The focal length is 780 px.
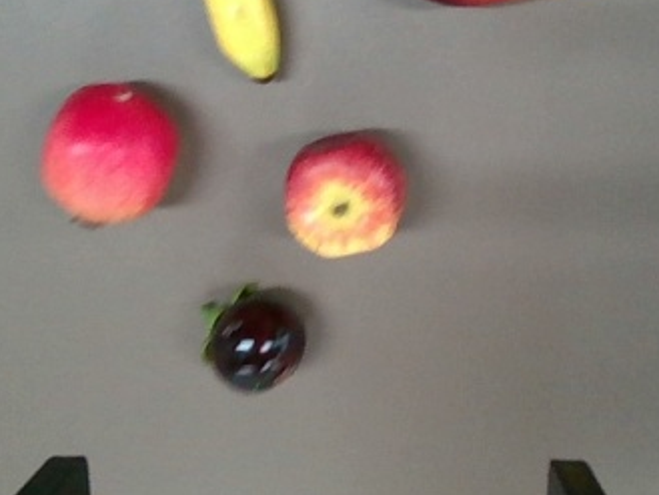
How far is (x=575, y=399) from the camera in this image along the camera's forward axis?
0.507 metres

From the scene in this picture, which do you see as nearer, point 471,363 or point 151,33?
point 151,33

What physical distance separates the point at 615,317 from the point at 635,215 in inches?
2.67

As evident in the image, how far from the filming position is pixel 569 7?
42.8 centimetres

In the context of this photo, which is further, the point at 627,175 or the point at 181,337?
the point at 181,337

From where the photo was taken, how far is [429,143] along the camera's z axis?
0.465m

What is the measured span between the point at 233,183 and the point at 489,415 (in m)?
0.228

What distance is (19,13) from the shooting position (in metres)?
0.473

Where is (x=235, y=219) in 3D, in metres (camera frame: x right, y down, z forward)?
(-0.059, -0.018, 0.498)

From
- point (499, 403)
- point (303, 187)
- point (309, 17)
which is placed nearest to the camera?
point (303, 187)

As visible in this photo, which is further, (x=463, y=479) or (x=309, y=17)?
(x=463, y=479)

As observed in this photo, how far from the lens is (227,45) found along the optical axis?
1.415 feet

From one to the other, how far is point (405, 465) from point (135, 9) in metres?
0.347

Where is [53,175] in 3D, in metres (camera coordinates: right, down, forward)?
(-0.153, -0.040, 0.436)

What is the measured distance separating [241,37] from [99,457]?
1.066 feet

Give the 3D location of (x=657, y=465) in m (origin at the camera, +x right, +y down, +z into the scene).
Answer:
(0.220, 0.146, 0.515)

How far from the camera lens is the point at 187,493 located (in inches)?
22.52

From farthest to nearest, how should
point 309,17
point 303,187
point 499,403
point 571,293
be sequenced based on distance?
1. point 499,403
2. point 571,293
3. point 309,17
4. point 303,187

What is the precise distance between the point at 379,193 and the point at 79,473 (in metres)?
0.287

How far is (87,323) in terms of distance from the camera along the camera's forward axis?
53.7cm

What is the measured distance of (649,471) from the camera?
0.517 m

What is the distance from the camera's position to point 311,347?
521 mm

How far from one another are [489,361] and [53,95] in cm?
32.5
